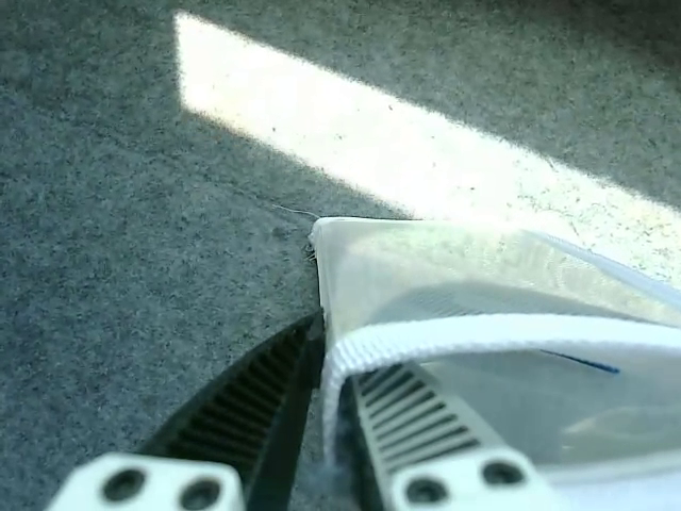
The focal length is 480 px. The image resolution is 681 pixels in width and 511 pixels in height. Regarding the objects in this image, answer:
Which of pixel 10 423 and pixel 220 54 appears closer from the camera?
pixel 10 423

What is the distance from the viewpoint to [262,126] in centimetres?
30.5

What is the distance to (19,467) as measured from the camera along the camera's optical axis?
9.92 inches

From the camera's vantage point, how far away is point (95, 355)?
0.880ft

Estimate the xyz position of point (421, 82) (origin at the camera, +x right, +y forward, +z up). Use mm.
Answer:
(53, 316, 114)

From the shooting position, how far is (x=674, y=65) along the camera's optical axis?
0.321 metres

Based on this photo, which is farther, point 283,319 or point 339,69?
point 339,69

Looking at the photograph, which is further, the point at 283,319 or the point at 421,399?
the point at 283,319

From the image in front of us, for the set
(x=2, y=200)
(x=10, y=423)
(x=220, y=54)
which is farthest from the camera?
(x=220, y=54)

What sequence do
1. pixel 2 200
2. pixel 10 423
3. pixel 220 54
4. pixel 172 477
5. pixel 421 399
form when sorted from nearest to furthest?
pixel 172 477 → pixel 421 399 → pixel 10 423 → pixel 2 200 → pixel 220 54

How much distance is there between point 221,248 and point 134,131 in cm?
9.4

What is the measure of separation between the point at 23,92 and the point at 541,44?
33.6 cm

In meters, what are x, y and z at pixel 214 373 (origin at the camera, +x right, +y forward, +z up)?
(-0.071, 0.269, -0.065)

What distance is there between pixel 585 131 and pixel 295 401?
285 millimetres

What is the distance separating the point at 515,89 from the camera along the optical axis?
315 millimetres

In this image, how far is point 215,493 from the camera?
0.074m

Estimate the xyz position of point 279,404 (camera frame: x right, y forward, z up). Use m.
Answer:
(-0.013, 0.100, -0.030)

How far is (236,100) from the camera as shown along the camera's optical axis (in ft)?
1.014

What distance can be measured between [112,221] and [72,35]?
0.433 ft

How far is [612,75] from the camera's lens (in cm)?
31.9

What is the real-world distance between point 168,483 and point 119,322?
0.224 meters

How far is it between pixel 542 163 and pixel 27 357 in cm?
32.2

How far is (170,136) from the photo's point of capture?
0.988ft
